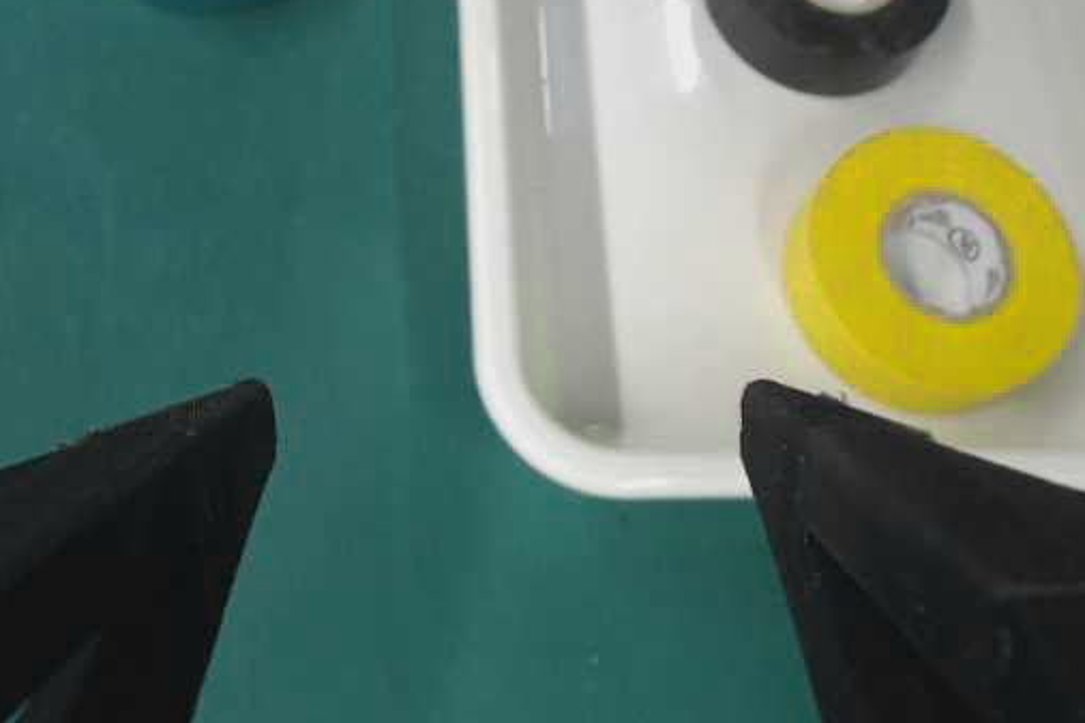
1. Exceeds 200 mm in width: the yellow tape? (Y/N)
N
